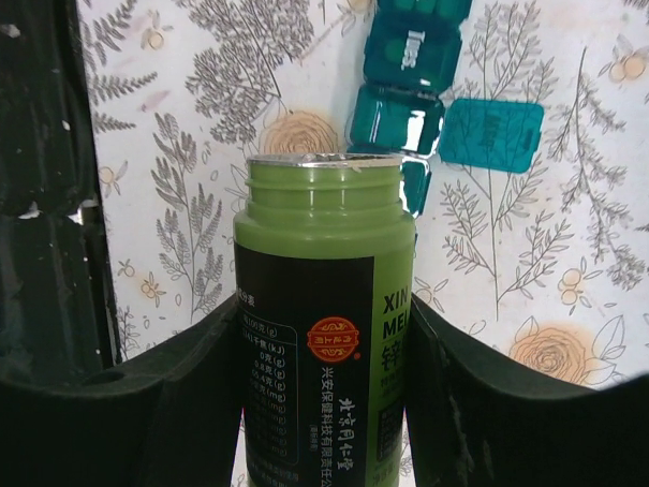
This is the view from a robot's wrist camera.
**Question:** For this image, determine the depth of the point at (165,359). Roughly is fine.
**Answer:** 9 cm.

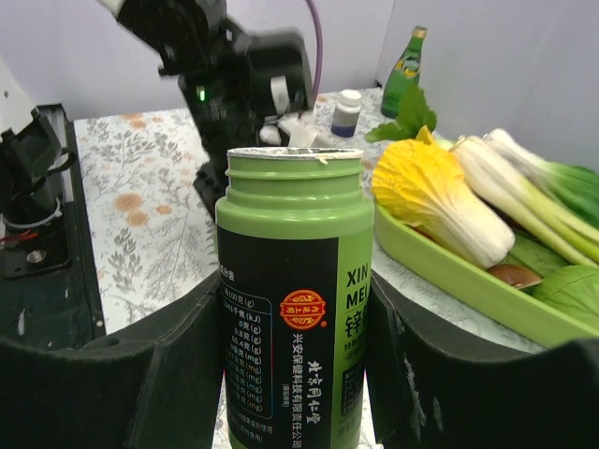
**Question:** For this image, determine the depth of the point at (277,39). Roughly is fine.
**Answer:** 30 cm.

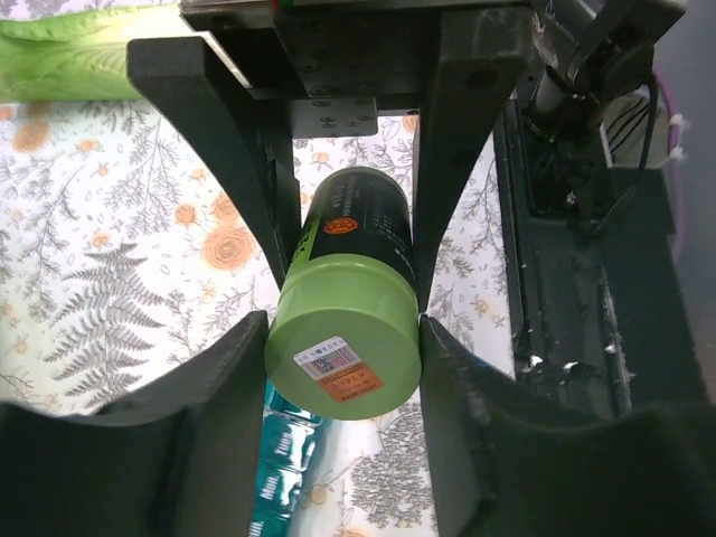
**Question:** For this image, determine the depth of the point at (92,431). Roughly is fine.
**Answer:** 5 cm.

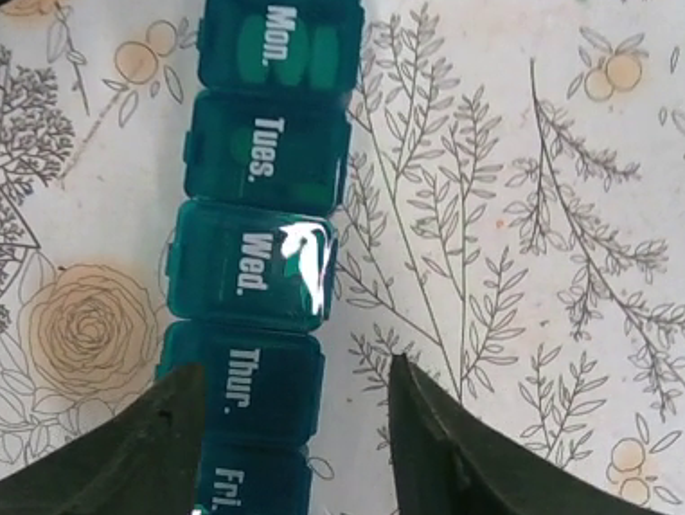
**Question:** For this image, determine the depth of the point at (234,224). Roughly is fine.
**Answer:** 17 cm.

